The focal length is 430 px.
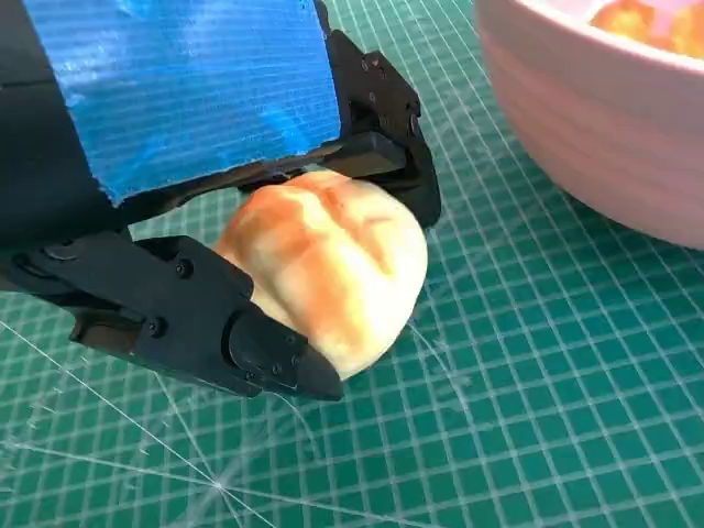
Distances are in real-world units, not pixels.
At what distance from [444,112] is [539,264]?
10.0 centimetres

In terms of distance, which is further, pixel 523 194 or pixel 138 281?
pixel 523 194

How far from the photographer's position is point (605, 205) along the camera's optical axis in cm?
13.3

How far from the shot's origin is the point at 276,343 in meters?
0.098

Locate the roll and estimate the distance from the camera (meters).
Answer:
(330, 270), 0.119 meters

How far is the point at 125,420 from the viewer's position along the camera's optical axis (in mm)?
159

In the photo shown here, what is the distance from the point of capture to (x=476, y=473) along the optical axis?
5.15 inches

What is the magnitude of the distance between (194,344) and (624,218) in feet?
0.421

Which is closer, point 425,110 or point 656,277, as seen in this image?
point 656,277

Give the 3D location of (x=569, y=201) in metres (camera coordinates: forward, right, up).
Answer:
(0.180, 0.092, 0.027)

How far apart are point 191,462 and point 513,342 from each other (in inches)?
4.68

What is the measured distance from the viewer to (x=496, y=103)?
22.0 centimetres

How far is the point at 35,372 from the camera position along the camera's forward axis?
7.00 inches

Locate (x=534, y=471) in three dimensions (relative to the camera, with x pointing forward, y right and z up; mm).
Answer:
(129, 55, -62)

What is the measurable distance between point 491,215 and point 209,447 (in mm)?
142

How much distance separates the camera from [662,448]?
126 mm

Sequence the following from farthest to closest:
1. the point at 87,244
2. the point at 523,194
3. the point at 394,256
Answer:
the point at 523,194
the point at 394,256
the point at 87,244

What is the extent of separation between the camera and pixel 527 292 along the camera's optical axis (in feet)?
0.527
